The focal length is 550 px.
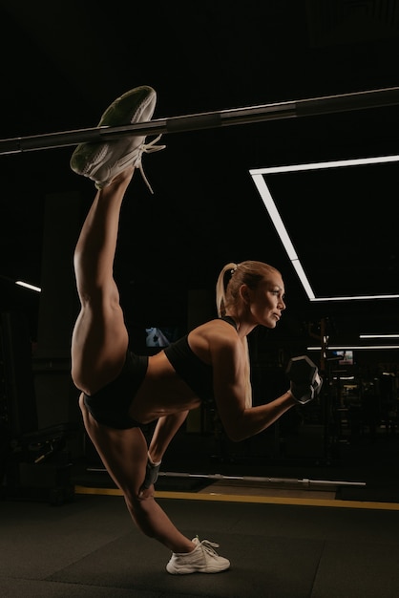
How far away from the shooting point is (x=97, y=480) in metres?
4.94

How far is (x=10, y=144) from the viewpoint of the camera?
1.77 m

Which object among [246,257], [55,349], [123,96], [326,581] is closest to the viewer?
[123,96]

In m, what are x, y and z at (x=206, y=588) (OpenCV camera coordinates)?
(0.03, 1.22, 2.32)

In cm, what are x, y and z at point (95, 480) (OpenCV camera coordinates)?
(-93, 162, 494)

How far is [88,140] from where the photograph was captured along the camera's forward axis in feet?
5.48

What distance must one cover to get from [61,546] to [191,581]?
3.21 feet

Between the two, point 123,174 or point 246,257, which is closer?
point 123,174

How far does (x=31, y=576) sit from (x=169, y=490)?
230 centimetres

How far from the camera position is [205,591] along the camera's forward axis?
90.0 inches

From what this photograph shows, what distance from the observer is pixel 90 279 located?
174cm

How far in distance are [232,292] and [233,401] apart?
15.9 inches

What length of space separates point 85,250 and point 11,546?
210 cm

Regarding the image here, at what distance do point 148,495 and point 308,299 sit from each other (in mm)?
10007

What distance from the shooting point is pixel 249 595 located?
88.7 inches

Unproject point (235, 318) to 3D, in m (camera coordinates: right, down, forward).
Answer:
(0.13, 0.07, 1.97)

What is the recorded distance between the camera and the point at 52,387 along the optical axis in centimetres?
562

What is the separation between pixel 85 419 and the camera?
199cm

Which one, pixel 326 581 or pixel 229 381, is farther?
pixel 326 581

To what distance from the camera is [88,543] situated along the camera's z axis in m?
3.13

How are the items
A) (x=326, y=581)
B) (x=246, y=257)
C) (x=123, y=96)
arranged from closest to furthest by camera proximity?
(x=123, y=96) → (x=326, y=581) → (x=246, y=257)

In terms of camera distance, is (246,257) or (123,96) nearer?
(123,96)

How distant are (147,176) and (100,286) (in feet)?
12.3
